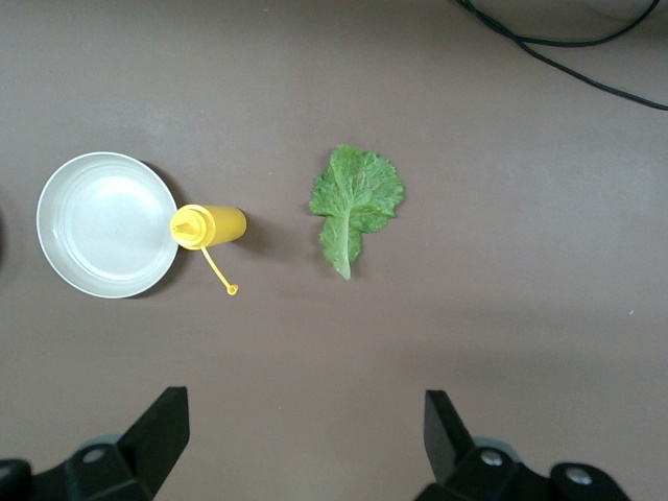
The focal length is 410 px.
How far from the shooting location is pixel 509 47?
20.62 inches

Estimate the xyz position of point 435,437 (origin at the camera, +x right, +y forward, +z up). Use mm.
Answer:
(32, 130, -60)

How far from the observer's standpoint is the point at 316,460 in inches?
23.50

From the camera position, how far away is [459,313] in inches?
22.22

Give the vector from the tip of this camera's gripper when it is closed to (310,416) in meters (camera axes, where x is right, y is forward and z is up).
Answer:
(-0.028, 0.426, -0.182)

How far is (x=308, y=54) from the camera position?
534 millimetres

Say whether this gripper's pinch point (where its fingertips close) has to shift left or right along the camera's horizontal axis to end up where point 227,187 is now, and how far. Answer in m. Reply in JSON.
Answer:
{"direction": "left", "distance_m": 0.141}

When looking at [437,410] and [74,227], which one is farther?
[74,227]

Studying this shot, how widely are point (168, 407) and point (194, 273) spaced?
1.521 ft

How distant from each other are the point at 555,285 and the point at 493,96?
0.271 metres

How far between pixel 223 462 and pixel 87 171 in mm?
464

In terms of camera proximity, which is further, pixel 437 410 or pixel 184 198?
pixel 184 198

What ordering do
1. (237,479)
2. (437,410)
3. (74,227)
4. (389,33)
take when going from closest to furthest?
(437,410) < (389,33) < (74,227) < (237,479)

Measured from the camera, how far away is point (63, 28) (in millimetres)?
542

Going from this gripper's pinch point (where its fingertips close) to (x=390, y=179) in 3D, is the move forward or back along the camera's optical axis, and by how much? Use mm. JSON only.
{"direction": "forward", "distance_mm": 378}

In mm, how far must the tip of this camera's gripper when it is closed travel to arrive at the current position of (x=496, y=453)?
79

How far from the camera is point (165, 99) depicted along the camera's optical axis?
547mm

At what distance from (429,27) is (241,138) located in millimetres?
288

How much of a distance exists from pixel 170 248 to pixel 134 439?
0.476 metres

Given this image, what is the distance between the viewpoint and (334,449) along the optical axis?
59.4 centimetres

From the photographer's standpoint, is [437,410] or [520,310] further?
[520,310]

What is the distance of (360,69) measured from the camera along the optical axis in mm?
534

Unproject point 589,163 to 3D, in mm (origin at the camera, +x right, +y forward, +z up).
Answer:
(338, 536, 119)

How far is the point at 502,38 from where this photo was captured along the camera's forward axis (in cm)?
52.3

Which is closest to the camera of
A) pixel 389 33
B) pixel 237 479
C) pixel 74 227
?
pixel 389 33

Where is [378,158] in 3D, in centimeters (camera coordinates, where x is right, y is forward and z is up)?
(5.5, 53.9, 12.5)

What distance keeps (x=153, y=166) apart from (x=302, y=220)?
8.63 inches
